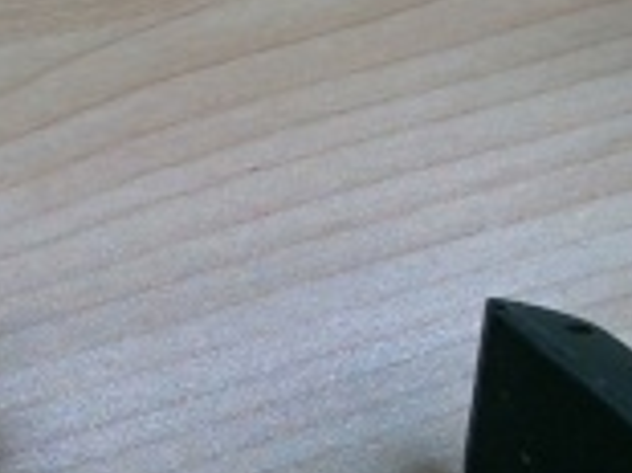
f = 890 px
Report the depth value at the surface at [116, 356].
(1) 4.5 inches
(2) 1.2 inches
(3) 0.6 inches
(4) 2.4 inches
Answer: 1
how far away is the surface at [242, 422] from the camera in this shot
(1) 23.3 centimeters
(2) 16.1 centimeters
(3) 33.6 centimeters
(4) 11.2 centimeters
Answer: 4
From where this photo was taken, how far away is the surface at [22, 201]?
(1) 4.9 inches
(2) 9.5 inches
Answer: 1
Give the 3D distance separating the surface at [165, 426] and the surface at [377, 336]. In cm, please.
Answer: 3.2 centimeters
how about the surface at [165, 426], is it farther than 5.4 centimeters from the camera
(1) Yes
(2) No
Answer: 1
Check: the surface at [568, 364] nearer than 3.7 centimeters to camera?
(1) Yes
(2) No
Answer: 2
